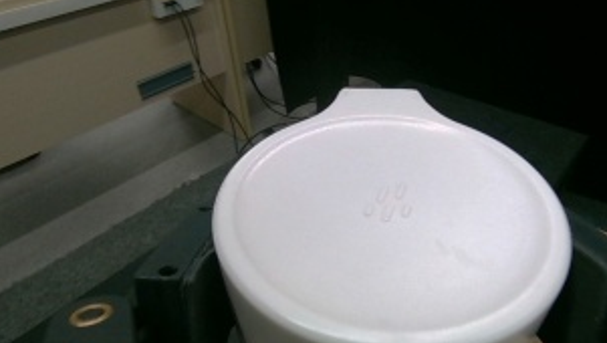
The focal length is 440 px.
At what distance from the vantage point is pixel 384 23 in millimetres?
1445

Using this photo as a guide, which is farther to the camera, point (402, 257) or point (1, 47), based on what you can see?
point (1, 47)

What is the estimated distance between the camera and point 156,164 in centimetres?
194.6

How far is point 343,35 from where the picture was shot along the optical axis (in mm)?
1523

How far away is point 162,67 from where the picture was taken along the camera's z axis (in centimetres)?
161.7

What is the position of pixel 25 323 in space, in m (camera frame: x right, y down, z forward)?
(-0.822, 0.452, 1.314)

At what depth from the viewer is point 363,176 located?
0.08 meters

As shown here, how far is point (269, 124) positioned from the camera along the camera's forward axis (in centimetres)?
213.2

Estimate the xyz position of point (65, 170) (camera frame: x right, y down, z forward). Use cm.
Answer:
(-102.0, -0.2, 194.7)

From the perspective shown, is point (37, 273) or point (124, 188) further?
point (124, 188)

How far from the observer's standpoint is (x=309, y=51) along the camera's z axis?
5.070 ft

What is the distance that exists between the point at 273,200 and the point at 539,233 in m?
0.05

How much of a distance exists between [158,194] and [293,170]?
1.79 metres

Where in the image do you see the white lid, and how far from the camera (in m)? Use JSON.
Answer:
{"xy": [392, 233], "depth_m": 0.074}

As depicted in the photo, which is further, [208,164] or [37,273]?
[208,164]

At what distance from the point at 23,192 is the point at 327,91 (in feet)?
4.26

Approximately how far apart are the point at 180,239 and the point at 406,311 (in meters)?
0.04

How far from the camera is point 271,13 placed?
4.764 ft
